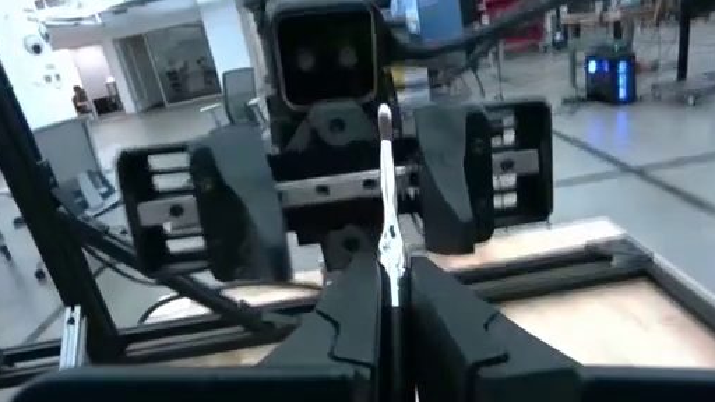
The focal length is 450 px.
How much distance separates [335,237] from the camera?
0.206 meters

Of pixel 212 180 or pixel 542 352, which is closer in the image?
pixel 542 352

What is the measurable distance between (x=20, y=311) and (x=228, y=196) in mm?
3133

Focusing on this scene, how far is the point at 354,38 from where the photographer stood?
0.197m

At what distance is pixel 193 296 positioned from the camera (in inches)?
22.63

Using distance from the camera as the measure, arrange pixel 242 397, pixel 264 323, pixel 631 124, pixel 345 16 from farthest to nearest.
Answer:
1. pixel 631 124
2. pixel 264 323
3. pixel 345 16
4. pixel 242 397

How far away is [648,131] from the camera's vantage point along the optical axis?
3566mm

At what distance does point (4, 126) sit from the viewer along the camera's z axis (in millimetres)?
491

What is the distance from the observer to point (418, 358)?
86 millimetres

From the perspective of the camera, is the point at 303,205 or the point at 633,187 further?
the point at 633,187

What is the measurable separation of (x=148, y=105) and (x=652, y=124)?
5.043 meters

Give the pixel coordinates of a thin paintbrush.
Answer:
(386, 210)

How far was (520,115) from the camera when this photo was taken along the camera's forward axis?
0.199 m

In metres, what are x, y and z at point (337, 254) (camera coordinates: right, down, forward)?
(-0.009, 0.025, 0.210)

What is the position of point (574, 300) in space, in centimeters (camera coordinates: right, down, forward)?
(27.7, 12.7, 58.3)

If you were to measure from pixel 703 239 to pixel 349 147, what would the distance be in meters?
2.563

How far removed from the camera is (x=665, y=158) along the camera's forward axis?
3069 millimetres

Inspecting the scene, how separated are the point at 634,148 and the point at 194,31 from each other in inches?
176.13
